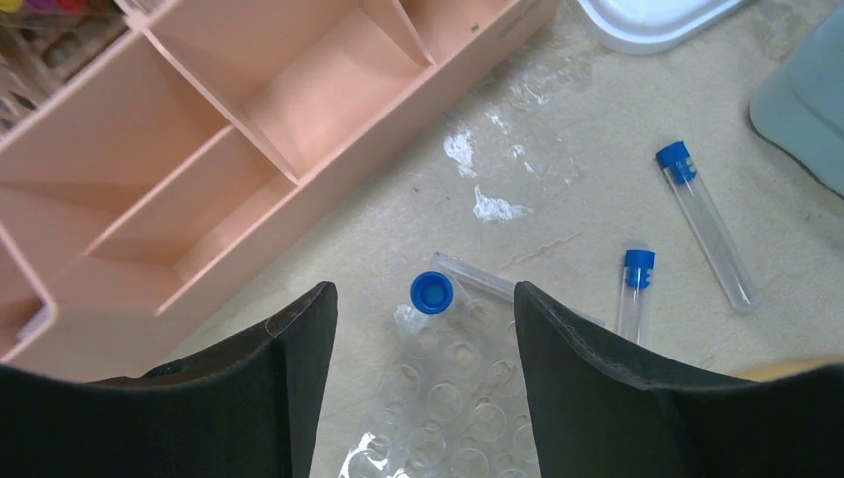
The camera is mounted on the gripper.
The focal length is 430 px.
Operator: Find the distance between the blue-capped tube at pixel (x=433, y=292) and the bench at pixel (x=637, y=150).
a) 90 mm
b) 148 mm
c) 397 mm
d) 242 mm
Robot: b) 148 mm
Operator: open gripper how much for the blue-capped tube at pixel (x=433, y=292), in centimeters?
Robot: 1.3 cm
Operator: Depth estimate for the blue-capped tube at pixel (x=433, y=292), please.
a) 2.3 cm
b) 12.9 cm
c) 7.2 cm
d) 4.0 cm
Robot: b) 12.9 cm
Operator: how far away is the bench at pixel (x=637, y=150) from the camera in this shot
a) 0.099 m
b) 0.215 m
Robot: b) 0.215 m
